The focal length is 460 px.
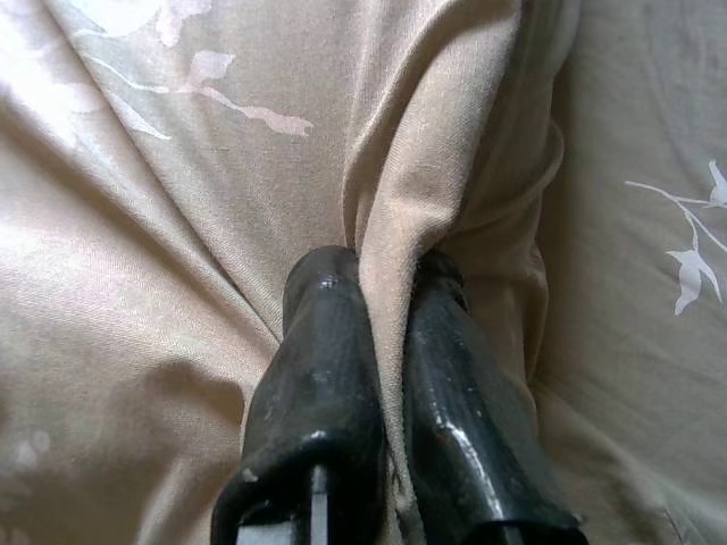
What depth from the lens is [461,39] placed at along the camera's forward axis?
76 mm

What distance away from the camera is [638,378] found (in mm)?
186

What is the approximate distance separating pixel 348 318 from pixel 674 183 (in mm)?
195

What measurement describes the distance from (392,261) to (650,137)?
0.188 meters

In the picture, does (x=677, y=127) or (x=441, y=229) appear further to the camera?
(x=677, y=127)

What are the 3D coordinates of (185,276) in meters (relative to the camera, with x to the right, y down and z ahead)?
(-0.039, 0.003, 0.099)

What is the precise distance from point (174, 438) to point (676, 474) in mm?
192

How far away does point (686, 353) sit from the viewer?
18.6cm

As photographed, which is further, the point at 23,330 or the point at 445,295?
the point at 23,330

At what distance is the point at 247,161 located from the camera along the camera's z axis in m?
0.097

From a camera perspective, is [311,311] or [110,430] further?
[110,430]

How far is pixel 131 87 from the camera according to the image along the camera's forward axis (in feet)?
0.332

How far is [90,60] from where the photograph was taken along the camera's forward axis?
0.104 metres

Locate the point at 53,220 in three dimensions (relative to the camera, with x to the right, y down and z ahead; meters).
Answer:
(-0.070, -0.010, 0.102)

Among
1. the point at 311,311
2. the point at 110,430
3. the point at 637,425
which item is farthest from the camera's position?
the point at 637,425

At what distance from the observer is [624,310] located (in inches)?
7.44

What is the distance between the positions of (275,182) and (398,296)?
44 mm

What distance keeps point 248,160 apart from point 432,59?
0.043 m

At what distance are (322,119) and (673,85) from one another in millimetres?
194

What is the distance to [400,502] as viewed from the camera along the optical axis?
6.1cm

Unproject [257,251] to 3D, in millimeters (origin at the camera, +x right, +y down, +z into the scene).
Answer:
(-23, -3, 97)

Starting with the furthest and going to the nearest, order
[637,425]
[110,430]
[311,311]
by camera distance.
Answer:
[637,425] > [110,430] > [311,311]

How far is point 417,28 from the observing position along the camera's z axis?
0.254 feet
